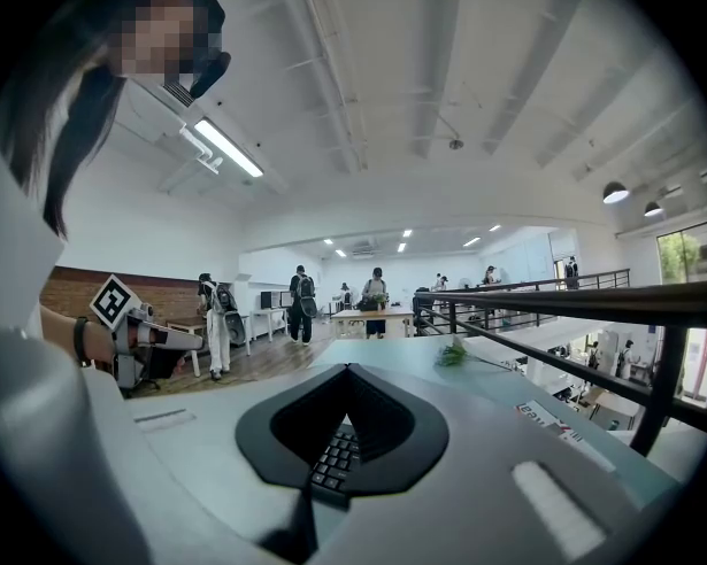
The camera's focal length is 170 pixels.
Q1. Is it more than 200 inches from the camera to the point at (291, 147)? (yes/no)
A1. No

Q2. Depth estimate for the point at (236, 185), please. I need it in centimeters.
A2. 253.4 centimeters.

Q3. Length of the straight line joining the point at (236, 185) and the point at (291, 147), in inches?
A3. Around 49.3 inches.

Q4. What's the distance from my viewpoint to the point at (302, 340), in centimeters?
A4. Roughly 350.8 centimeters.

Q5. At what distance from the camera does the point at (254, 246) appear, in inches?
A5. Approximately 127.4 inches.

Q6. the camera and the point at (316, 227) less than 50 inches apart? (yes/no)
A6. No

